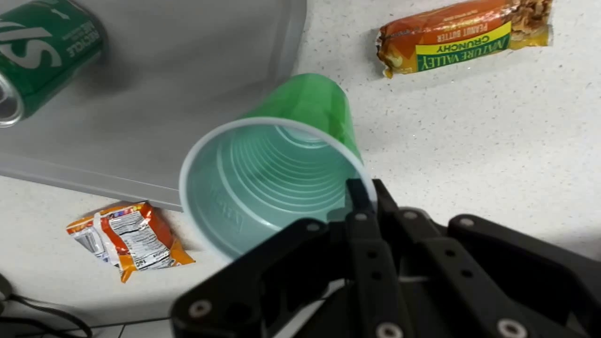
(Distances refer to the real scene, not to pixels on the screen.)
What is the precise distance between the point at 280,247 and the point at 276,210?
0.342 feet

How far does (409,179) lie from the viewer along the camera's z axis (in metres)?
0.381

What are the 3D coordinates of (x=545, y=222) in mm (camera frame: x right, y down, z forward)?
(292, 69, 414)

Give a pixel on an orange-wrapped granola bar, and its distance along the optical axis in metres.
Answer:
(463, 35), 0.251 metres

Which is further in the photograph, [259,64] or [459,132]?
[459,132]

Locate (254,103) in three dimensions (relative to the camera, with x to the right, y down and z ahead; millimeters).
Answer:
(-47, -58, 326)

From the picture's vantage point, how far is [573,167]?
14.15 inches

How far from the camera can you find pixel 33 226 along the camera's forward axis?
18.52 inches

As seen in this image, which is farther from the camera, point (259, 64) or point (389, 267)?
point (259, 64)

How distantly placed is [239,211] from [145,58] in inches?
7.45

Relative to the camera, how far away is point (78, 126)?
0.352 meters

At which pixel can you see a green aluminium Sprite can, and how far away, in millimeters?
(51, 56), 232 millimeters

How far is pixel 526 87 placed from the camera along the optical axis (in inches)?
11.98

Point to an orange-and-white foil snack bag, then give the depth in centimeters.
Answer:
[134,239], 40.7 centimeters

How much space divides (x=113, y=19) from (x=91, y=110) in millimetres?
103

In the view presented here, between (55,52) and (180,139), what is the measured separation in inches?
5.43

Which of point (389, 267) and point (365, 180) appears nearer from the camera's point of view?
point (389, 267)

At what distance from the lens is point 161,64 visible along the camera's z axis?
30.4 centimetres

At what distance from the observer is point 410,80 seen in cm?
30.5

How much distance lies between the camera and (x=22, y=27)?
0.731 feet
